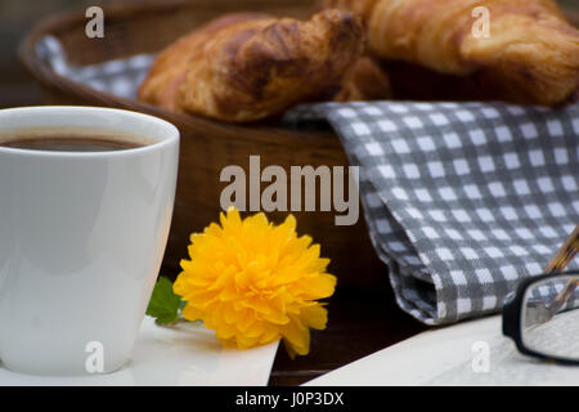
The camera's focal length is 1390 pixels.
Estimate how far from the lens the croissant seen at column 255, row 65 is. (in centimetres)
I'd estimate 55.6 centimeters.
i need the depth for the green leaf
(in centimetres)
It's about 50.7 centimeters away.
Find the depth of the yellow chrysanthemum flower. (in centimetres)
Maybe 48.2 centimeters.
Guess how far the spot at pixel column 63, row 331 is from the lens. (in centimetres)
The depth is 45.4 centimeters.
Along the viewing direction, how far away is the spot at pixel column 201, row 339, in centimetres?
That's 49.6 centimeters.
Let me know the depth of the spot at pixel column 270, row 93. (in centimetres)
Close to 56.1 centimeters.
